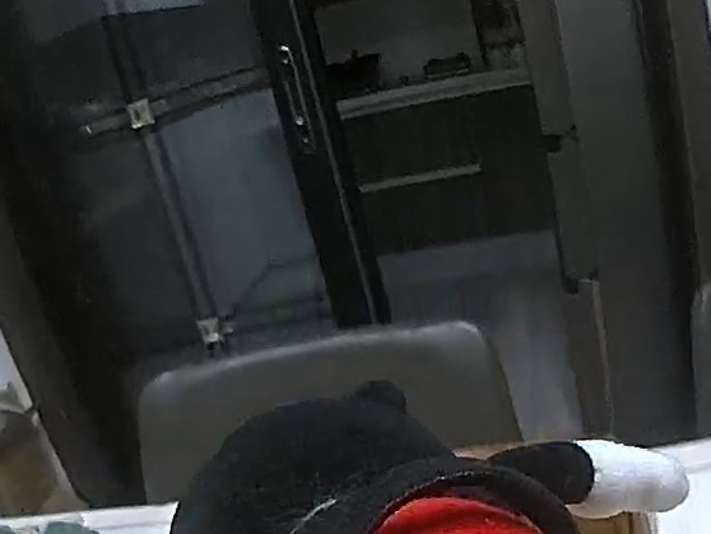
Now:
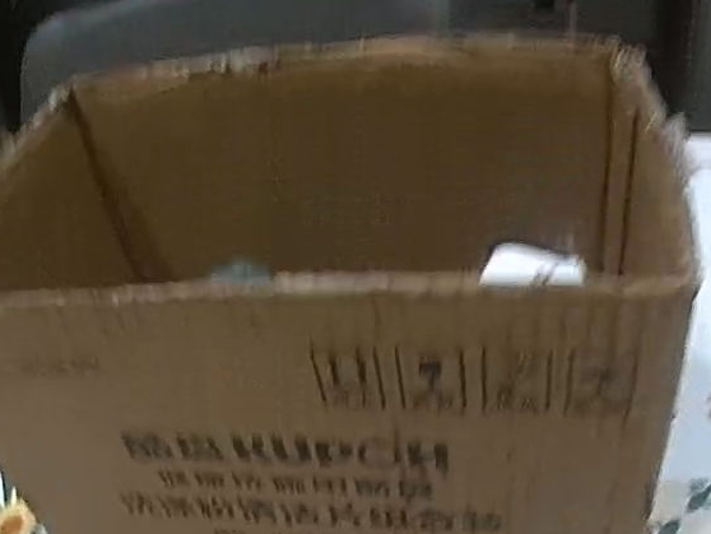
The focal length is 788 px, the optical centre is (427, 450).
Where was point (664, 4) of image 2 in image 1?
[675, 266]
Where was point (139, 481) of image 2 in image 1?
out of view
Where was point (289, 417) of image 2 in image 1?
out of view
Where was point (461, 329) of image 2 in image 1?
out of view
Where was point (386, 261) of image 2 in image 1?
out of view
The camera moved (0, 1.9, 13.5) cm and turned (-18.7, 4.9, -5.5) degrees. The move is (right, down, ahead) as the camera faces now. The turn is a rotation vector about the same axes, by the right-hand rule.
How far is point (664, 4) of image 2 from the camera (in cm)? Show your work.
In image 1: (675, 266)
Lens distortion: too large to triangulate
Depth: about 130.5 cm
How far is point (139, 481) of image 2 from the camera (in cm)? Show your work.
In image 1: out of view, so can't triangulate
Depth: about 25.2 cm
